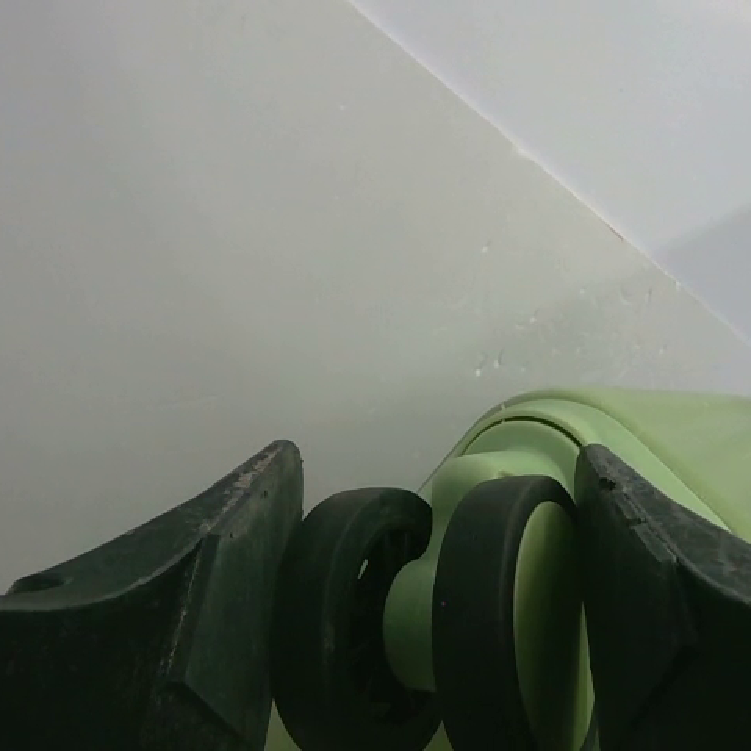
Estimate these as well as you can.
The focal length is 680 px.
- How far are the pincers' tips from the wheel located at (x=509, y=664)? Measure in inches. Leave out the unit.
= 2.2
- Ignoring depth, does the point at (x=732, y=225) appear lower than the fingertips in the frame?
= no
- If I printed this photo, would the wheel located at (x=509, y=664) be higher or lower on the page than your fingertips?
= lower
